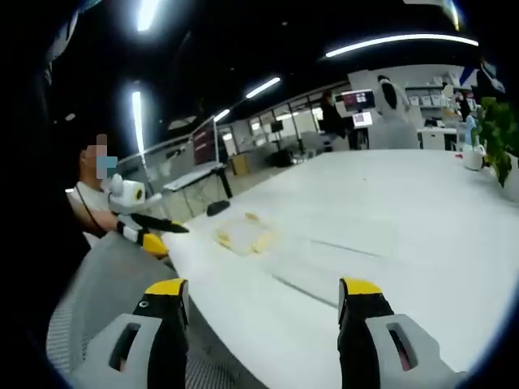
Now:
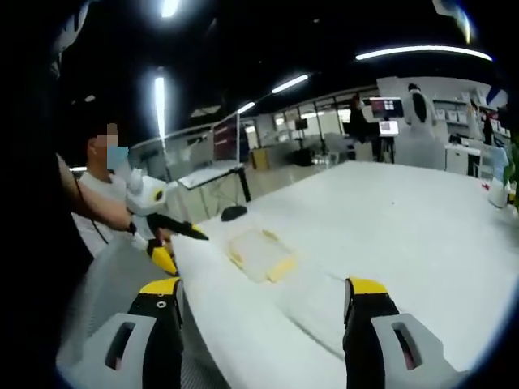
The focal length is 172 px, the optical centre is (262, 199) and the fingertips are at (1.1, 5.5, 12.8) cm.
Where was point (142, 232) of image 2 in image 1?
[130, 225]
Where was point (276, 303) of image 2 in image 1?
[263, 268]
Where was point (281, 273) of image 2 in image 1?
[265, 245]
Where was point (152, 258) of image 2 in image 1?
[144, 246]
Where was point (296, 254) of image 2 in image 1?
[278, 229]
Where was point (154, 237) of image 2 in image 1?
[142, 228]
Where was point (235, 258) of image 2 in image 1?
[223, 239]
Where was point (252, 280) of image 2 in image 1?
[239, 255]
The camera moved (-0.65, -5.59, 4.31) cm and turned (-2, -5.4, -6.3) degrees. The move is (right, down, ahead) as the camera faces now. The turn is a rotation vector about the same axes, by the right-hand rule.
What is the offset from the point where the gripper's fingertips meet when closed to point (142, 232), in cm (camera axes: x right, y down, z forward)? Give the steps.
Same point in image 1: (130, 225)
Lens distortion: too large to triangulate
Depth by eye ~ 24.3 cm
Right of the camera ~ -20.9 cm
Down from the camera ~ 5.6 cm
From the fingertips = (right, down, depth) - fingertips = (-20.9, 5.6, 24.3) - (1.1, 5.5, 12.8) = (-22.0, 0.1, 11.5) cm
Between the fingers? no
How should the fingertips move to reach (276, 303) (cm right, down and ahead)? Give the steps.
Same point in image 1: (263, 268)
Lens distortion: too large to triangulate
Depth by eye ~ 23.9 cm
Right of the camera ~ 2.4 cm
Down from the camera ~ 16.6 cm
From the fingertips = (right, down, depth) - fingertips = (2.4, 16.6, 23.9) - (1.1, 5.5, 12.8) = (1.3, 11.1, 11.1) cm
Between the fingers? no
